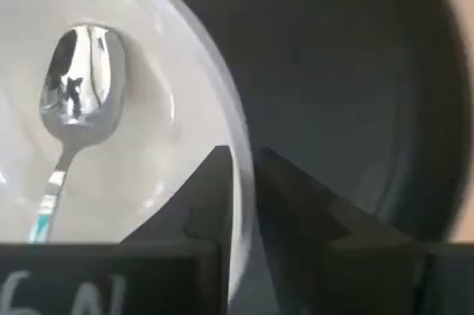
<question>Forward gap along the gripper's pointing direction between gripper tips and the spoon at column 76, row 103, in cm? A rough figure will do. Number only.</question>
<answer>5</answer>
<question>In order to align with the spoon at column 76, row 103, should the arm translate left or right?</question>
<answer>left</answer>
